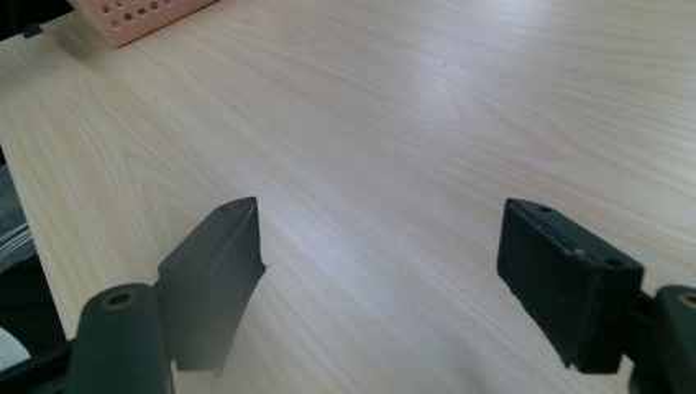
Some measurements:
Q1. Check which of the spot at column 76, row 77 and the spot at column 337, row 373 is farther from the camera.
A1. the spot at column 76, row 77

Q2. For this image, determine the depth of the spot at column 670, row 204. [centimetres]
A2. roughly 17cm

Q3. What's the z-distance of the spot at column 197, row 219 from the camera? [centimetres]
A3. roughly 21cm

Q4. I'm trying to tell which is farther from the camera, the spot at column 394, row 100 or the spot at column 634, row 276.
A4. the spot at column 394, row 100

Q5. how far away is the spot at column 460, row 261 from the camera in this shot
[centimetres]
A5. roughly 16cm

